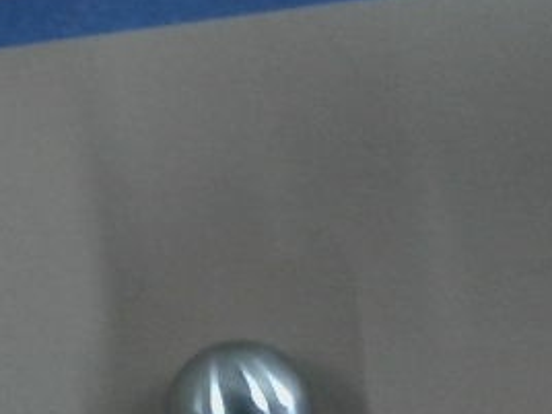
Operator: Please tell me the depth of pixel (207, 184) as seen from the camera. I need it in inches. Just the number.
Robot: 6.7
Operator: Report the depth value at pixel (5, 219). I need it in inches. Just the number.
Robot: 6.6
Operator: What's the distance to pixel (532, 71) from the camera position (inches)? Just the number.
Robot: 6.8
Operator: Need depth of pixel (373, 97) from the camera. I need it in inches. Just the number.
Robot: 6.8
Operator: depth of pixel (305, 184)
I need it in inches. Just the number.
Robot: 6.8
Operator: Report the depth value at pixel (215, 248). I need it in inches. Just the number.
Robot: 6.7
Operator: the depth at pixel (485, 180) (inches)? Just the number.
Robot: 6.8
